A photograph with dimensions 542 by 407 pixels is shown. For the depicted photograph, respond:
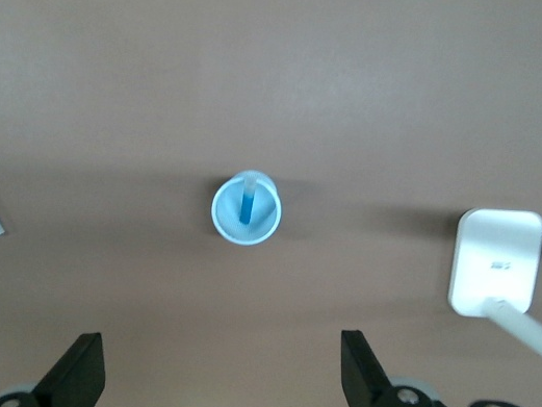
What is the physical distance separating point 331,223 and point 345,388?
47.9 centimetres

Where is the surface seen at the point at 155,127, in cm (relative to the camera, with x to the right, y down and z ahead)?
(-17.2, -11.3, 58.6)

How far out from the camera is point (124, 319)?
64.9cm

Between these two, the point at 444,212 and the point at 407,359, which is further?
the point at 407,359

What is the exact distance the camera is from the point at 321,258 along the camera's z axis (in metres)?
0.630

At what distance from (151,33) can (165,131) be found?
0.140 metres

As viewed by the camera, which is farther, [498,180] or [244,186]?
[498,180]

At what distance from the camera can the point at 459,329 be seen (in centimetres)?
65.5

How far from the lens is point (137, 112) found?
582mm

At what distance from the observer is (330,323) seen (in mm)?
652

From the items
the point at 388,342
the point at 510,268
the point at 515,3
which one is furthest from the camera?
the point at 388,342

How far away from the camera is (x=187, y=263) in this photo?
2.068 feet

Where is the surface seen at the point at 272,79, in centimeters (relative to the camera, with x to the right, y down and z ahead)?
(0.1, -17.8, 57.4)

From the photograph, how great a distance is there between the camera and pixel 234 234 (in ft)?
1.814

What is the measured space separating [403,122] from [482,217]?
7.16 inches

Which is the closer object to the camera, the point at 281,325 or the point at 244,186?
the point at 244,186

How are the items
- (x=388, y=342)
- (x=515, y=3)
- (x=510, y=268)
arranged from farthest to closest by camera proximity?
1. (x=388, y=342)
2. (x=510, y=268)
3. (x=515, y=3)

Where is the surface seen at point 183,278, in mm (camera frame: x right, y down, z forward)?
(-139, 118, 635)

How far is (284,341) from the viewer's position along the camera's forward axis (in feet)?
2.160

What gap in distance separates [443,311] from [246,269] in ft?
1.041

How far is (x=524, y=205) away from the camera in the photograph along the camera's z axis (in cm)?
61.5

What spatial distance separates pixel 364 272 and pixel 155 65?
442 mm

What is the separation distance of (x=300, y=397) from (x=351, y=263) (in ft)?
0.804
